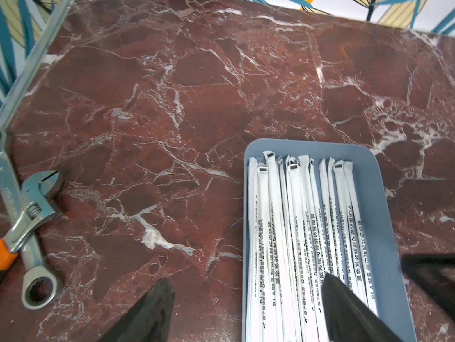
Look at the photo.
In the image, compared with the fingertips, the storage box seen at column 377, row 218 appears higher.
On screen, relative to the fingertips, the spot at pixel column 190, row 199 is higher.
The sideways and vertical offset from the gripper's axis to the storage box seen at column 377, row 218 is 0.17 m right and 0.08 m down.
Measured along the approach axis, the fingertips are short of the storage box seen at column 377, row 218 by 0.14 m.
